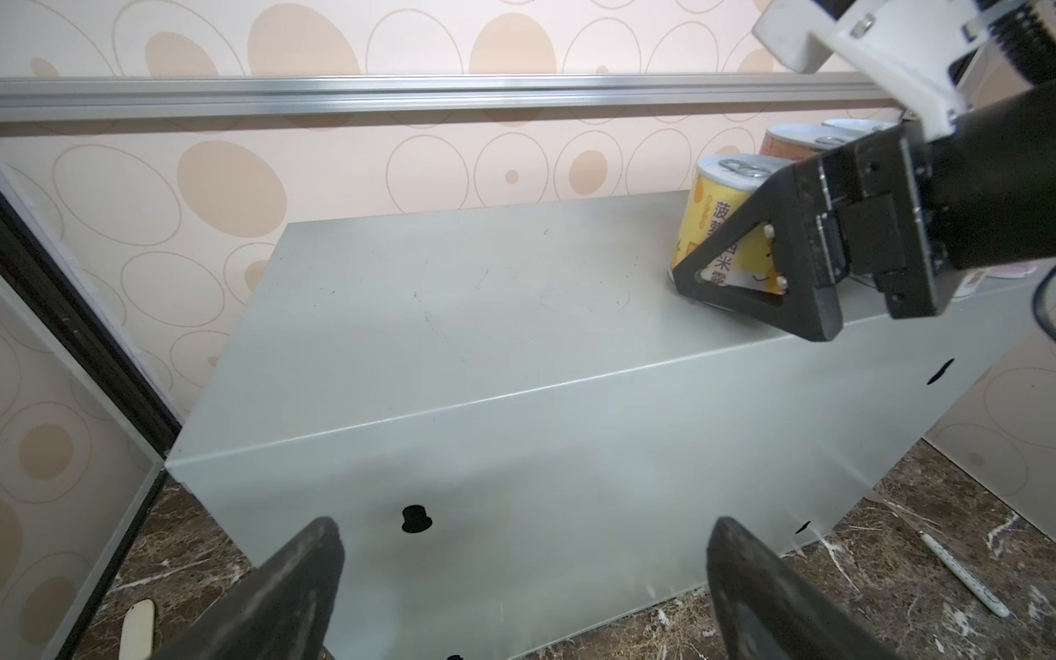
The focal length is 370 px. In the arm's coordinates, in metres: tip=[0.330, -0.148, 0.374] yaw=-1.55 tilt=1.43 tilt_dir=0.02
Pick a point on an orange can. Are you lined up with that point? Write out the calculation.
Orange can: pixel (791, 146)
Going straight down, the gripper lands at: (519, 573)
Error right in the picture ≈ 0.194 m
Error up in the picture ≈ 0.236 m
Picture right, in the arm's axes = (cos(yaw), sin(yaw)) = (cos(-1.55), sin(-1.55)) = (0.021, -1.000)
Picture up, in the arm's axes = (-sin(yaw), cos(yaw)) = (1.000, 0.021)
Move = error right · picture right + error up · picture up = 0.194 · (0.021, -1.000) + 0.236 · (1.000, 0.021) = (0.240, -0.189) m
Target = tip + move = (0.330, -0.148) + (0.240, -0.189) = (0.570, -0.337) m
Distance to move = √(0.240² + (-0.189)²) = 0.305 m
Lined up (within 0.02 m)? 0.305 ≥ 0.02, so no
